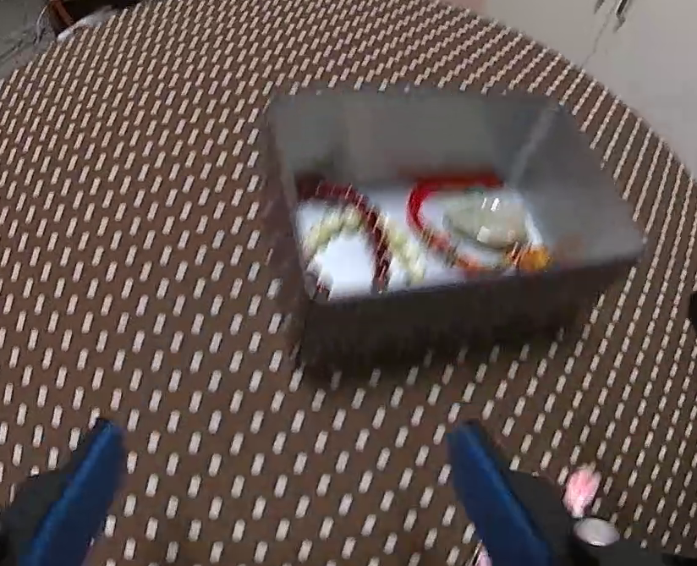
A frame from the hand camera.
Prompt: Please tell me whether the spot at pixel [617, 24] or the spot at pixel [183, 486] is farther from the camera.
Response: spot at pixel [617, 24]

Prompt: What is the depth value of the grey open box located at [442, 319]? Use millimetres. Just the number.
Response: 188

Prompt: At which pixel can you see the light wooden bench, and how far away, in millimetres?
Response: not in the image

